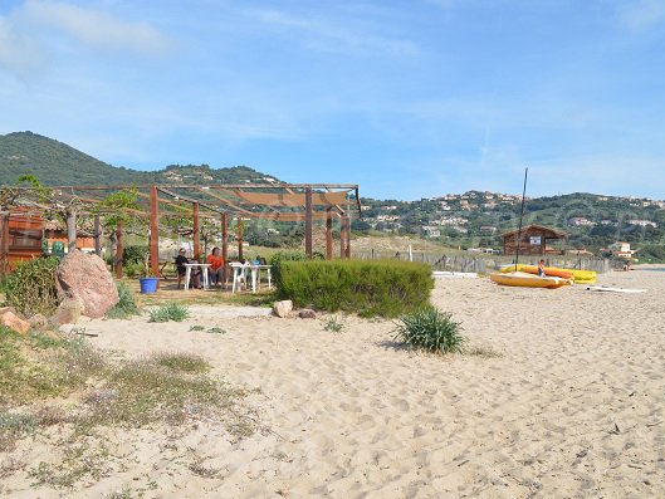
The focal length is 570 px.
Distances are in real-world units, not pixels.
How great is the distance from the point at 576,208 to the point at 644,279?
52283 mm

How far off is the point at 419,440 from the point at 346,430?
0.60 meters

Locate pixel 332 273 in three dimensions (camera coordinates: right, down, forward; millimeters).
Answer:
(-2, 447, 10731)

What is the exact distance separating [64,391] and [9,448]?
1177 mm

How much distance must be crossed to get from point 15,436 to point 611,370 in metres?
6.54

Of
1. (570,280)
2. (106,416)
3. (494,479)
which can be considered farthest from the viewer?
(570,280)

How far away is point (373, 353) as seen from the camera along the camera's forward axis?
25.4ft

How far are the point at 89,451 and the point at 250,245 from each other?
3788cm

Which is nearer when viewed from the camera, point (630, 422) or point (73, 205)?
point (630, 422)

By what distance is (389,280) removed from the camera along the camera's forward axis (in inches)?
421

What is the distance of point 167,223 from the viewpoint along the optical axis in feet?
77.9

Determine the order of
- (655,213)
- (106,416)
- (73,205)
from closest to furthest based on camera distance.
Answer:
(106,416)
(73,205)
(655,213)

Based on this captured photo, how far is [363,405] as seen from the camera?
215 inches

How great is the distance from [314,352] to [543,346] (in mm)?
3704

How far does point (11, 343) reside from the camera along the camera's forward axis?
586 cm

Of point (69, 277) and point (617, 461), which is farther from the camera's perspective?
point (69, 277)

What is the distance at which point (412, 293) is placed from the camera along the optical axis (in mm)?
10799

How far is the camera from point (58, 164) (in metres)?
62.0

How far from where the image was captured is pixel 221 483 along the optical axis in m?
3.65

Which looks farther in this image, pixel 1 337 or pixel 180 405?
pixel 1 337

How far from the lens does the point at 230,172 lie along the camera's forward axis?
6077 centimetres

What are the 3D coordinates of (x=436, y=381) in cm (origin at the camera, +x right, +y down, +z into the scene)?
(116, 147, 642)

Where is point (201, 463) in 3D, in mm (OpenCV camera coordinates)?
(-897, 1467, 3918)
